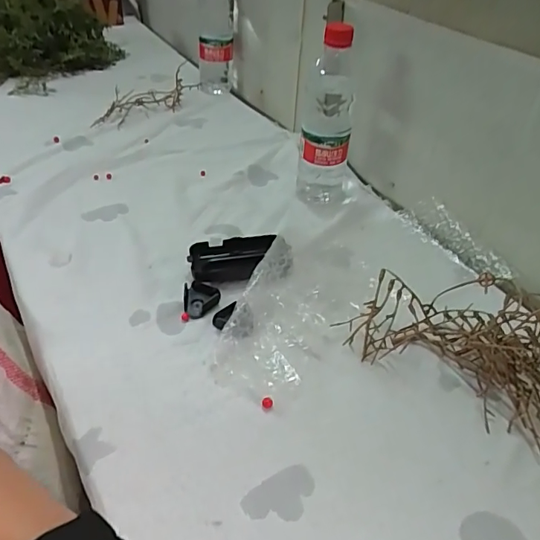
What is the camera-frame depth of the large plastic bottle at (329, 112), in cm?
59.9
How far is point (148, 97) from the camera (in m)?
0.826
